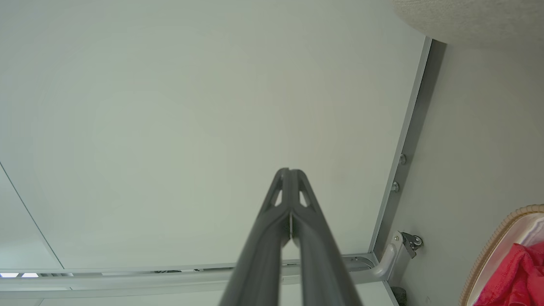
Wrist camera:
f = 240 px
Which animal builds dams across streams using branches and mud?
The beaver.
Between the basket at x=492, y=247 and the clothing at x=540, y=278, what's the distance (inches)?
Approx. 2.8 in.
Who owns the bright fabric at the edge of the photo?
Can't tell from the photo.
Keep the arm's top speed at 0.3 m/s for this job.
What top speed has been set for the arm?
The arm's top speed is set to 0.3 m/s.
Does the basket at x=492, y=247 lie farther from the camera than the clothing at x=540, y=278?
Yes.
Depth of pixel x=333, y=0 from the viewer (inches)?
Approx. 21.0 in.
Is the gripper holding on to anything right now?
No, its fingers are closed together and nothing can be seen between them.
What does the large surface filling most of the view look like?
A smooth, pale panel with a metal edge.
